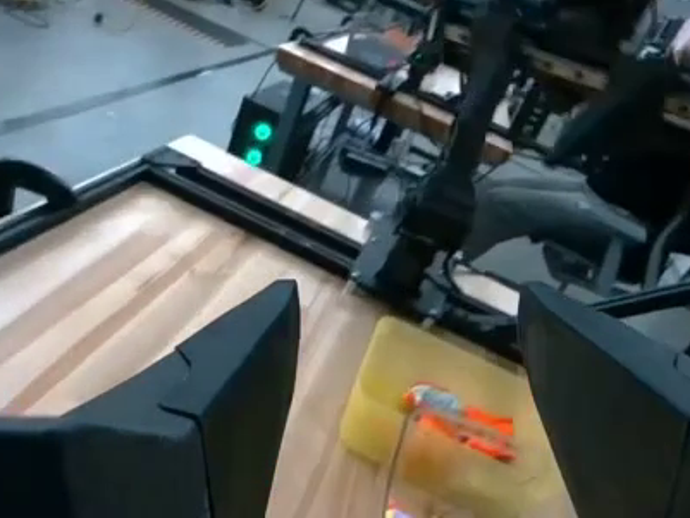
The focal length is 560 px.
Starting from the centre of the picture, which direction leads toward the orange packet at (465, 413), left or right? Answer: Right.
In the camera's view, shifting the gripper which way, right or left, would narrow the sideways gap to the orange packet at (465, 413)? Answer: Right.
